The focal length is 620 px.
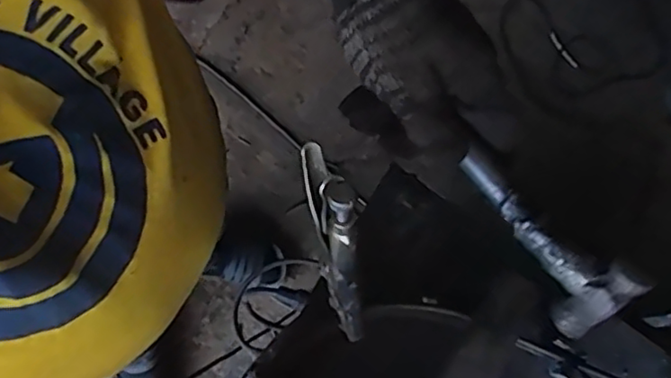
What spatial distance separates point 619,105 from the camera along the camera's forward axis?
4.830 feet

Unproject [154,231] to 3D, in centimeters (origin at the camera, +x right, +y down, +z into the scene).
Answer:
(-8.9, 2.1, 30.3)

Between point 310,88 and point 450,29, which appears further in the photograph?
point 310,88

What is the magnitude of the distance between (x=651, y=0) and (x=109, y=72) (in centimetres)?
149.8

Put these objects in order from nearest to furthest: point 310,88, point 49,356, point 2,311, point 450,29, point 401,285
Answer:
point 2,311 → point 49,356 → point 450,29 → point 401,285 → point 310,88

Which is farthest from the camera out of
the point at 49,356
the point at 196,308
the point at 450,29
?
the point at 196,308

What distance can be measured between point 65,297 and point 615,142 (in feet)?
4.607

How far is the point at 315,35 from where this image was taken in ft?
4.772

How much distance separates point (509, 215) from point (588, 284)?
55 millimetres

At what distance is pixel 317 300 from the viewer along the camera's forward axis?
0.458 m

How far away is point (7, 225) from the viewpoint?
23.8 centimetres

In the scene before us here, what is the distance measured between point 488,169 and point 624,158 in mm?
1206

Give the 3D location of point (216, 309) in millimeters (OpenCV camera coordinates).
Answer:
(-241, 243, 1247)

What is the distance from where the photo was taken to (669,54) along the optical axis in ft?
4.673

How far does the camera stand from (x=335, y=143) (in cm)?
136.6

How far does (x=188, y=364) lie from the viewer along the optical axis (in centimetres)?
118.0

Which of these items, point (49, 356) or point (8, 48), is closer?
point (8, 48)

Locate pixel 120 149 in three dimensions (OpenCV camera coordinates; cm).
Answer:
(-9.5, -1.7, 27.4)

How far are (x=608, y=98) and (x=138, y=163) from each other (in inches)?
55.86

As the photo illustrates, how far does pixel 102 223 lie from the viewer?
274 mm

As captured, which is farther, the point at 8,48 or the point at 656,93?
the point at 656,93

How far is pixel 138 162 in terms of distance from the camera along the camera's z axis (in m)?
0.284

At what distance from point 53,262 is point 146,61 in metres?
0.098
